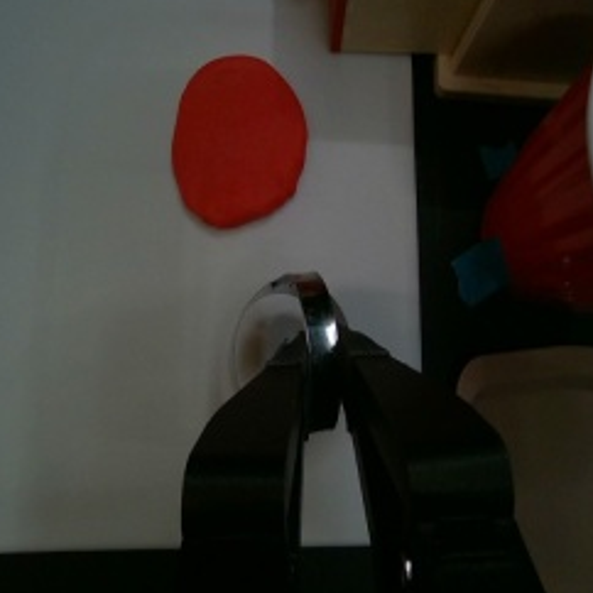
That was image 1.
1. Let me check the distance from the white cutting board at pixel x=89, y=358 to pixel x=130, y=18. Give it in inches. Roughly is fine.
It comes to 6 in.
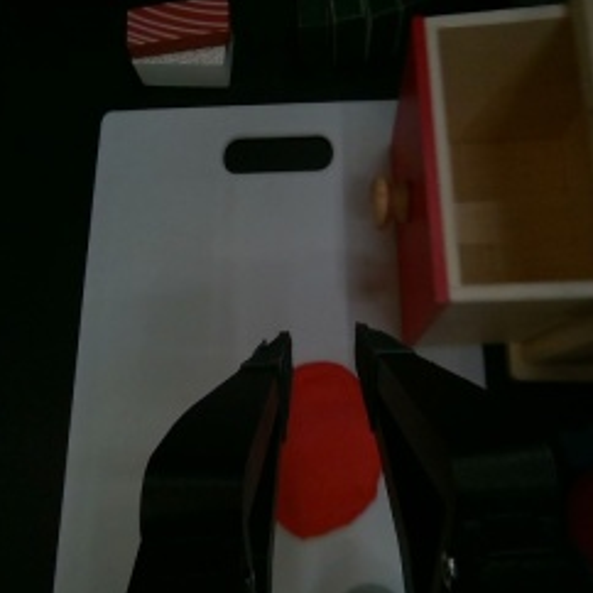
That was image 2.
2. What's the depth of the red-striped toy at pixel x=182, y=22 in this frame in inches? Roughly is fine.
12 in from the camera.
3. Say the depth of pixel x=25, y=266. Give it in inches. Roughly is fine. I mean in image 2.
12 in or so.
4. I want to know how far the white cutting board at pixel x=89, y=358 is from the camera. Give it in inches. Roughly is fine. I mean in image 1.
It's about 9 in away.
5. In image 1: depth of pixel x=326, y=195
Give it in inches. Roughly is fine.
Depth: 9 in.
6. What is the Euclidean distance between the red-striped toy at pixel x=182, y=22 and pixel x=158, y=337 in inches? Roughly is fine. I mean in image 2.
I'd say 7 in.
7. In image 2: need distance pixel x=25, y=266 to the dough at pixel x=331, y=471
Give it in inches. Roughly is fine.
About 10 in, straight-line.
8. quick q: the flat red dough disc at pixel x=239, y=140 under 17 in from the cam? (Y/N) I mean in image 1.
Y.
